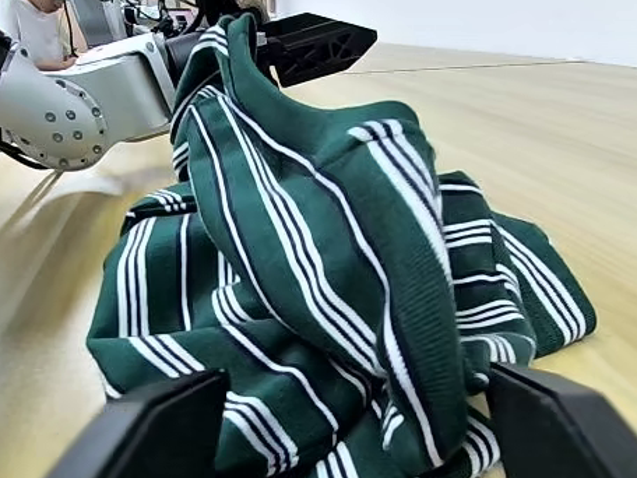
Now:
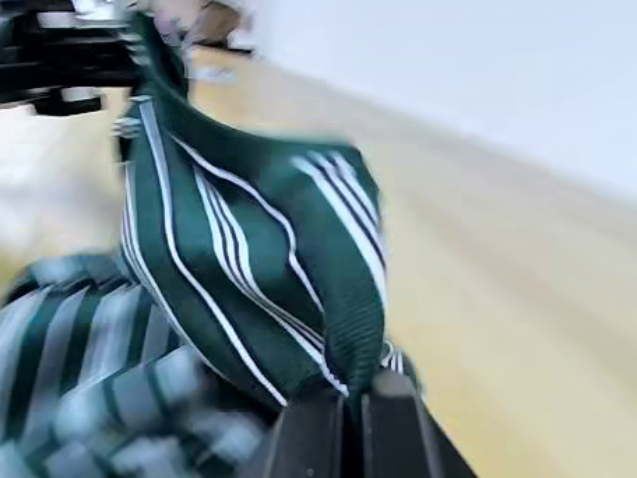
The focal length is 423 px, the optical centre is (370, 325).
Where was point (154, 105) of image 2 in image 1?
moved
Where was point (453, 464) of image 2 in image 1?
on the gripper
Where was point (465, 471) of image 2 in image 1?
on the gripper
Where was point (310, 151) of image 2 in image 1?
on the gripper
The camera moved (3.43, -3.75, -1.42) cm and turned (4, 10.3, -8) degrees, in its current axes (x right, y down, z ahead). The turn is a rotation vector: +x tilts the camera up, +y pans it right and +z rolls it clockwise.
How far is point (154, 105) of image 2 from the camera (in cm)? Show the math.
Match in image 1: it moved, so can't triangulate
Depth: about 12.7 cm
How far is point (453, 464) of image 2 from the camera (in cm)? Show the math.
Match in image 1: it moves with the camera, so can't triangulate
Depth: about 6.6 cm
